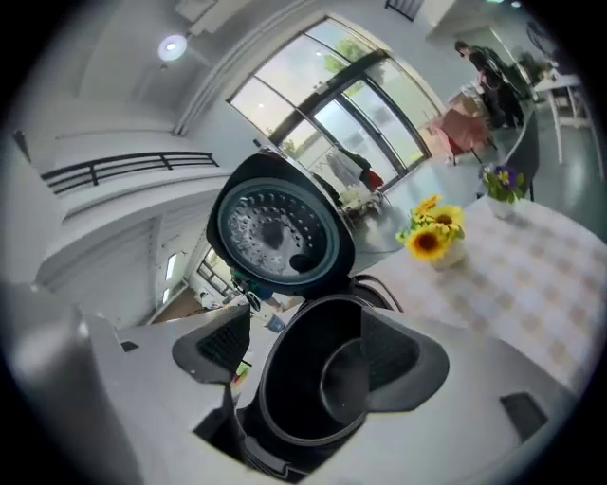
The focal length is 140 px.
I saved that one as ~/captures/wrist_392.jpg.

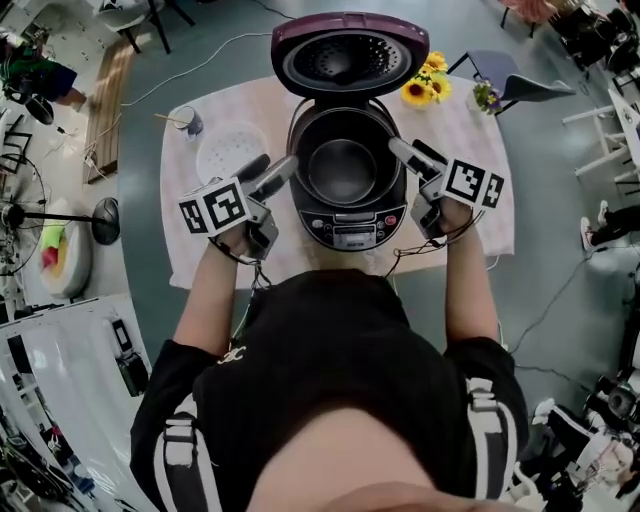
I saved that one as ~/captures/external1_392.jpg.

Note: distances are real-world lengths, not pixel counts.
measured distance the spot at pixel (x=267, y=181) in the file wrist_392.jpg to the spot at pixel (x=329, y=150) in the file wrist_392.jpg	3.10 m
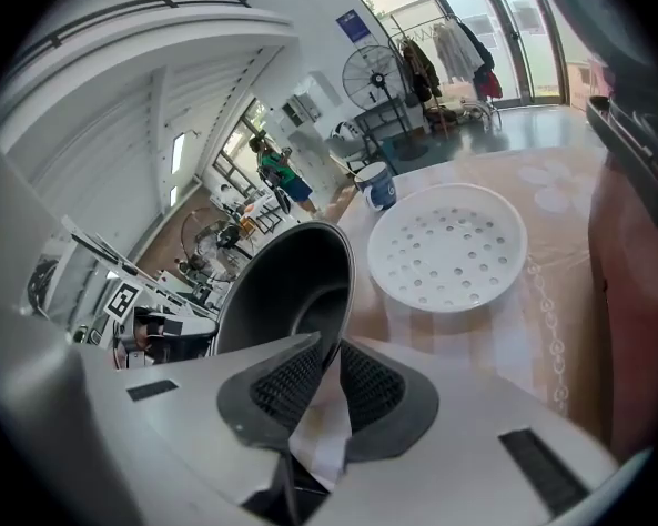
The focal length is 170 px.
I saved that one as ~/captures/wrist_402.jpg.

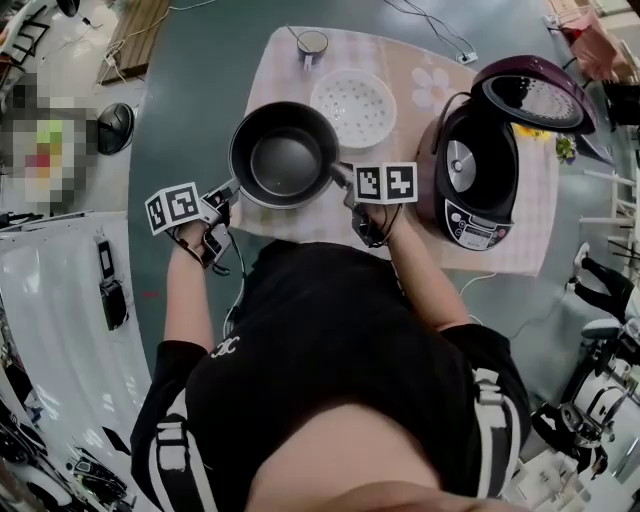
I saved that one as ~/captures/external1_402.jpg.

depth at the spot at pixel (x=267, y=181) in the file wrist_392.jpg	0.19 m
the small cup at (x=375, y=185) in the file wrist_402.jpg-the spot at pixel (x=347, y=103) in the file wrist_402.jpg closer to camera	the small cup at (x=375, y=185) in the file wrist_402.jpg
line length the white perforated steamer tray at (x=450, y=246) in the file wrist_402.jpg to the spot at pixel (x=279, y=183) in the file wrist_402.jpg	2.48 m
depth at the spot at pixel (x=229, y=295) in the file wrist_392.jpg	5.09 m
